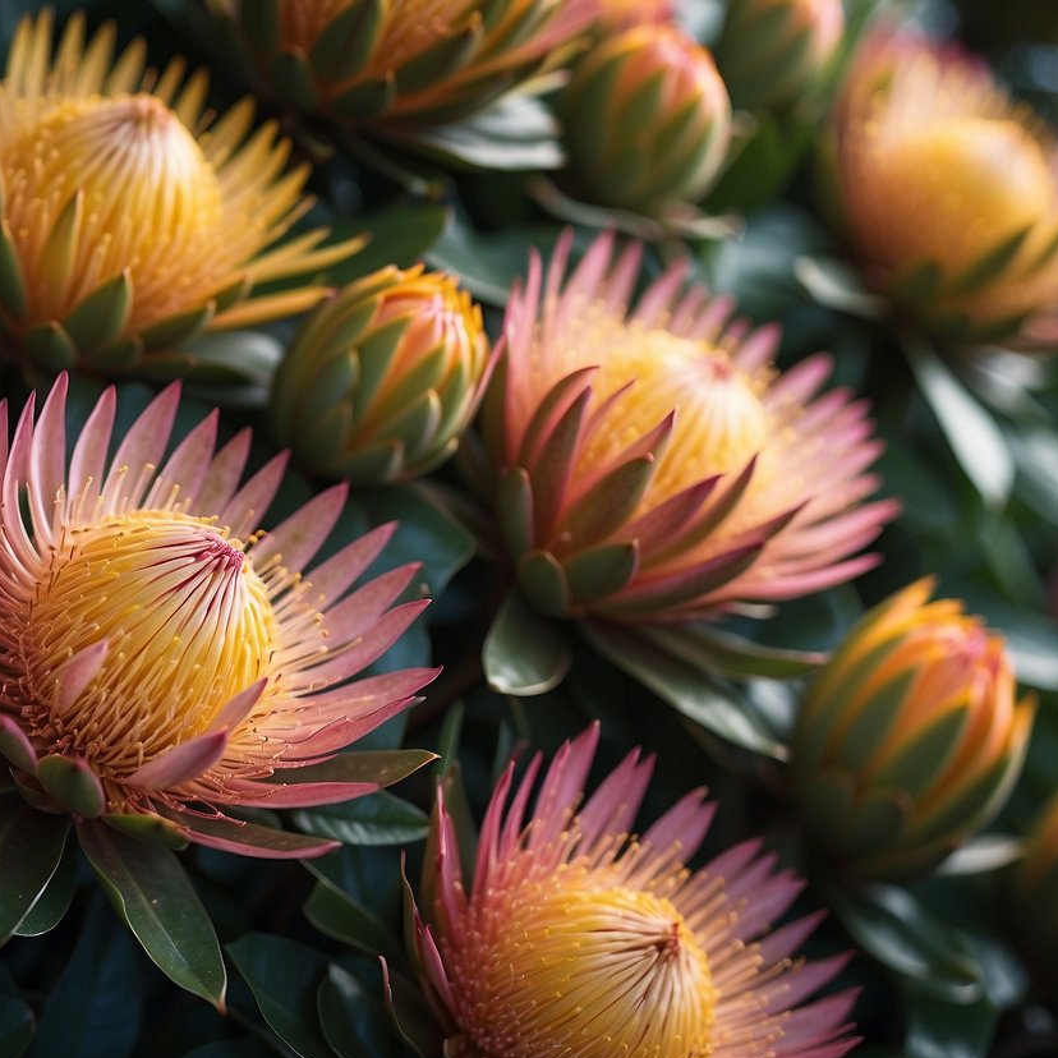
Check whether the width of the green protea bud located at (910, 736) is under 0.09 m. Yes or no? yes
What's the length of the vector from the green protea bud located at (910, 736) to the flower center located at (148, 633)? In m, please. 0.255 m
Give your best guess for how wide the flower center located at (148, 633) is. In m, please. 0.066 m
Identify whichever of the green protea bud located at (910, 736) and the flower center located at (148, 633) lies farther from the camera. the green protea bud
